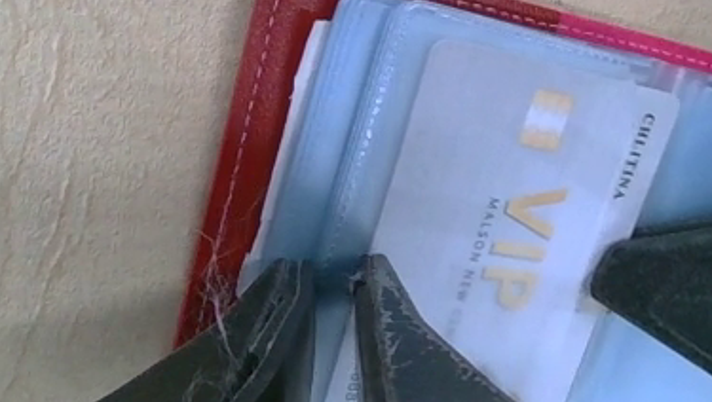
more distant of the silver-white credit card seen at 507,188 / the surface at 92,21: The silver-white credit card seen at 507,188
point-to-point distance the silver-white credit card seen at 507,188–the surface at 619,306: 3.4 cm
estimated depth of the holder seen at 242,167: 14.8 cm
